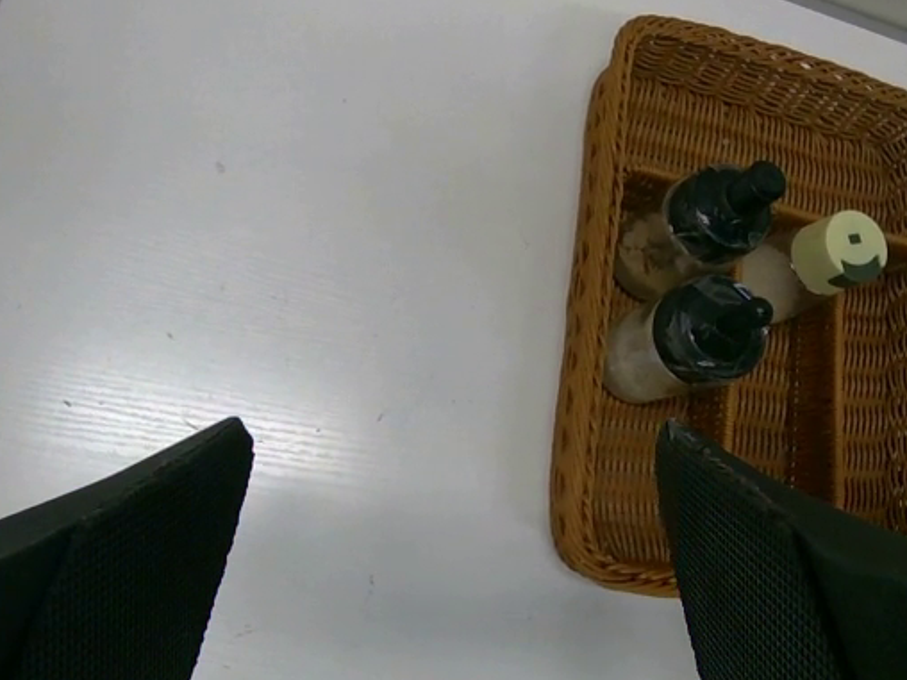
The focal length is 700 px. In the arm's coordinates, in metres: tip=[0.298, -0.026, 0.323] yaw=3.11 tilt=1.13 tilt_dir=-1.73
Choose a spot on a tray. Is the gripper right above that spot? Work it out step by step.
Tray: pixel (840, 414)
Going straight down, the gripper lands at: (335, 483)
Offset right in the picture ~ 0.331 m
Offset up in the picture ~ 0.048 m
Picture right, in the arm's axes = (cos(yaw), sin(yaw)) = (cos(3.11), sin(3.11)) = (-1.000, 0.032)
Picture up, in the arm's axes = (-sin(yaw), cos(yaw)) = (-0.032, -1.000)
Move = offset right * picture right + offset up * picture up = 0.331 * (-1.000, 0.032) + 0.048 * (-0.032, -1.000) = (-0.333, -0.037) m
Target = tip + move = (0.298, -0.026) + (-0.333, -0.037) = (-0.035, -0.063) m
Length of the move = sqrt((-0.333)**2 + (-0.037)**2) = 0.335 m
Lined up (within 0.02 m)? 0.335 >= 0.02, so no
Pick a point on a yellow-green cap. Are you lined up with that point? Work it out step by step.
Yellow-green cap: pixel (840, 252)
Going straight down, the gripper lands at: (335, 483)
Offset right in the picture ~ 0.291 m
Offset up in the picture ~ 0.141 m
Picture right, in the arm's axes = (cos(yaw), sin(yaw)) = (cos(3.11), sin(3.11)) = (-1.000, 0.032)
Picture up, in the arm's axes = (-sin(yaw), cos(yaw)) = (-0.032, -1.000)
Move = offset right * picture right + offset up * picture up = 0.291 * (-1.000, 0.032) + 0.141 * (-0.032, -1.000) = (-0.296, -0.132) m
Target = tip + move = (0.298, -0.026) + (-0.296, -0.132) = (0.002, -0.158) m
Length of the move = sqrt((-0.296)**2 + (-0.132)**2) = 0.324 m
Lined up (within 0.02 m)? 0.324 >= 0.02, so no
